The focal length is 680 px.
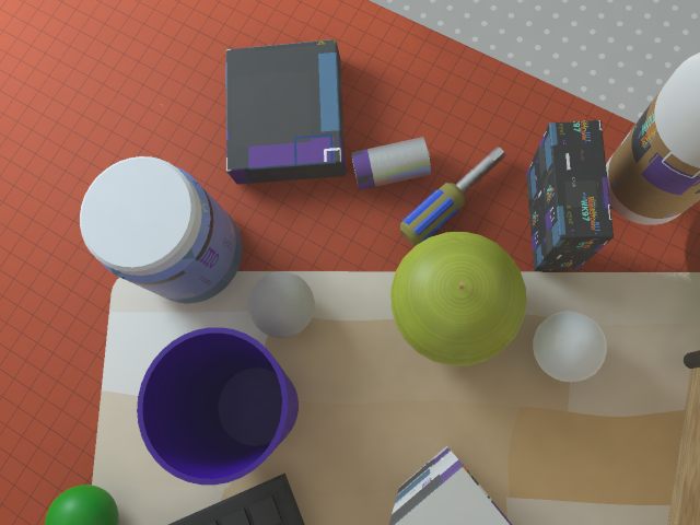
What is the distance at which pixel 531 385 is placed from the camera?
432mm

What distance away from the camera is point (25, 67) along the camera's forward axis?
0.52 meters

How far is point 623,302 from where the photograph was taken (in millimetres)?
437

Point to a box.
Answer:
(569, 196)

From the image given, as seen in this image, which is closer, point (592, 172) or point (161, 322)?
point (592, 172)

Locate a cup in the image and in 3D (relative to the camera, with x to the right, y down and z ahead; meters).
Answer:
(214, 406), at (-0.088, 0.093, 0.439)

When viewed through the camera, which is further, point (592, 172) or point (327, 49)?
point (327, 49)

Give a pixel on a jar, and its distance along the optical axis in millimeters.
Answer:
(161, 230), 373 millimeters

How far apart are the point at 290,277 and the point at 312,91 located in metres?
0.13

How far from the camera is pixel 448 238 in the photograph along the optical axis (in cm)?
39.4

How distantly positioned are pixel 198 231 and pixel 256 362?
0.316ft

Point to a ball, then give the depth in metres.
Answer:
(569, 346), 0.394 metres

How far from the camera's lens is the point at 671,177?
1.217ft

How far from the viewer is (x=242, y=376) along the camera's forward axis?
44.7 centimetres

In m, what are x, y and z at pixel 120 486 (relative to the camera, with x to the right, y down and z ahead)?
(-0.150, 0.146, 0.443)

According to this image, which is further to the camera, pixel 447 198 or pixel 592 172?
pixel 447 198

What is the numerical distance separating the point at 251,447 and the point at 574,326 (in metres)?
0.21

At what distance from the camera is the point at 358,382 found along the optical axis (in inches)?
17.44

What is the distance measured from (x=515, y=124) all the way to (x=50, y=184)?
1.109 feet

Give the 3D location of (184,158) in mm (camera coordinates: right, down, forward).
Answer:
(-120, -76, 491)

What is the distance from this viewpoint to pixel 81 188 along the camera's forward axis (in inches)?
19.44
